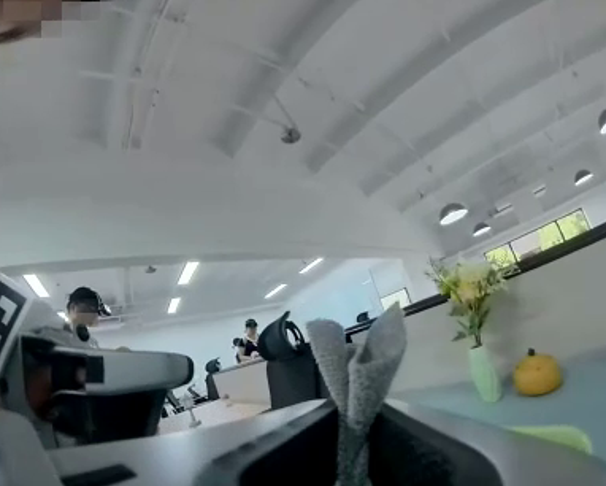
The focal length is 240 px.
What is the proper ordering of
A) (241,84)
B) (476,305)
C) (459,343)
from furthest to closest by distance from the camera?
1. (241,84)
2. (459,343)
3. (476,305)

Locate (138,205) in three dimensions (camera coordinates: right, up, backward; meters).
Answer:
(-1.626, 0.395, -2.254)

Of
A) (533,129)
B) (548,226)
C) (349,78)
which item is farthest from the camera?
(548,226)

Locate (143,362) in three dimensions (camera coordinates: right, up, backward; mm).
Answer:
(-116, -79, -147)

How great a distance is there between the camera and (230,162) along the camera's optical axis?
3078mm

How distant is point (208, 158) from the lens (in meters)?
2.909

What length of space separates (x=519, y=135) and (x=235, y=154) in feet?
16.252

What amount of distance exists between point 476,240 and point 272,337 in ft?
19.350

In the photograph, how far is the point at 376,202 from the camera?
4.803m

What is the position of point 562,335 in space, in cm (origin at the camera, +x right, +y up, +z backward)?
(54.7, -18.5, -29.8)

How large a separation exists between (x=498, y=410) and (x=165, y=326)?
620.1cm

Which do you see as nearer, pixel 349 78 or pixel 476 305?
pixel 476 305

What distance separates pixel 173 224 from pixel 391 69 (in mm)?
3028

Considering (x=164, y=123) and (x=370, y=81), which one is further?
(x=370, y=81)

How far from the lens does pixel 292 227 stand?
11.039 ft

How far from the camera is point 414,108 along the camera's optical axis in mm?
3078

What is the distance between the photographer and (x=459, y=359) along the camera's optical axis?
1.575ft

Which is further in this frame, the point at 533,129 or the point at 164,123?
the point at 533,129

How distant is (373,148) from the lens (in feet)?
12.113

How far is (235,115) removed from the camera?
8.659 ft

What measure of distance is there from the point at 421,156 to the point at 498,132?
5.397 feet

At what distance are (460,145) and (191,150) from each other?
427.0 centimetres

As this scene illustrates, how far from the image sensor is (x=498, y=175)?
4100 millimetres
